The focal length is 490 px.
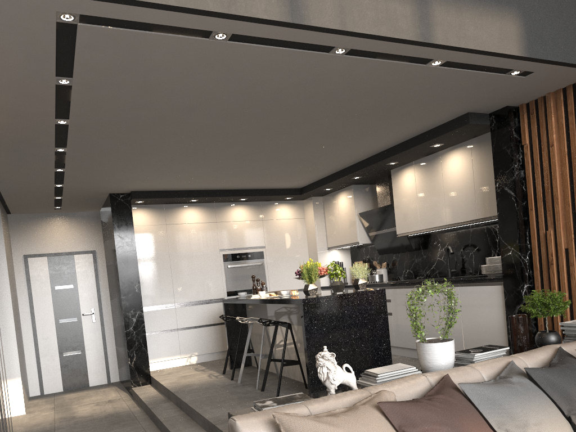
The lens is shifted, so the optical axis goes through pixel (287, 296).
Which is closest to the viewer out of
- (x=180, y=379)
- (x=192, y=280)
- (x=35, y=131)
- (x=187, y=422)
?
(x=35, y=131)

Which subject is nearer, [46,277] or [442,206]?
[442,206]

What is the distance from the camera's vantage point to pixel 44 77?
2.85 meters

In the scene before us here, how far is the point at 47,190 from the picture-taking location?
5805 millimetres

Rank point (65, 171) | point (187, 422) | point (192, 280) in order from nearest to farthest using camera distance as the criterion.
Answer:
point (187, 422)
point (65, 171)
point (192, 280)

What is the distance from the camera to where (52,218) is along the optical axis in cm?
728

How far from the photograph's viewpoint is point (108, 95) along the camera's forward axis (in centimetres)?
320

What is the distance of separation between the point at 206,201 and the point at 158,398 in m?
2.93

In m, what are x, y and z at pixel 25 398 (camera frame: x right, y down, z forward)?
(-3.38, 1.32, 6.34)

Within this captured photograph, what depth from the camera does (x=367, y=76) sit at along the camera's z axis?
3.33m

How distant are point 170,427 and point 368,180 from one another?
4197 millimetres

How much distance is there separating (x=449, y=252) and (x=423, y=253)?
47 cm

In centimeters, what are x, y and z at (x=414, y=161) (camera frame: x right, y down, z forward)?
(147, -157, 571)

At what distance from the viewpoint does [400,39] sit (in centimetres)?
282

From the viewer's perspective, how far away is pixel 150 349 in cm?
683

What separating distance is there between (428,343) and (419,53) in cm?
179

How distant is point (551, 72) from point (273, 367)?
392 centimetres

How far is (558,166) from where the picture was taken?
4069 millimetres

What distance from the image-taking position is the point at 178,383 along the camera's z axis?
5.78m

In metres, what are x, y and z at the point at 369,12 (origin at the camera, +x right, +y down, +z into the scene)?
(0.45, -1.57, 2.72)

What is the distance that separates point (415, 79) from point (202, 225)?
14.1 feet

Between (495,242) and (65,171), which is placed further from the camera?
(495,242)

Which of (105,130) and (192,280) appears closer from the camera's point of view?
(105,130)
